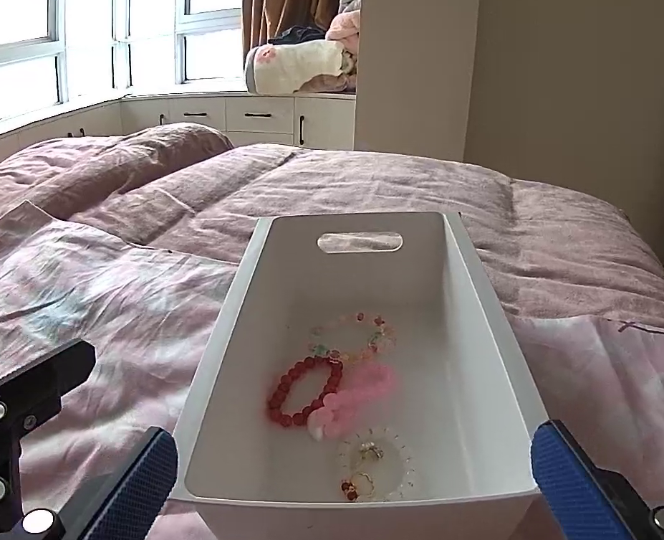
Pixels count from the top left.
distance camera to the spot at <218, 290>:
0.47 metres
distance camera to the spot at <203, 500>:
0.16 metres
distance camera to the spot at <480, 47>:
1.25 metres
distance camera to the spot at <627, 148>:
1.22 metres
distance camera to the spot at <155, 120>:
2.10 metres
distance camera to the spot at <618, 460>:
0.23 metres
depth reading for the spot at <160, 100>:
2.08 metres
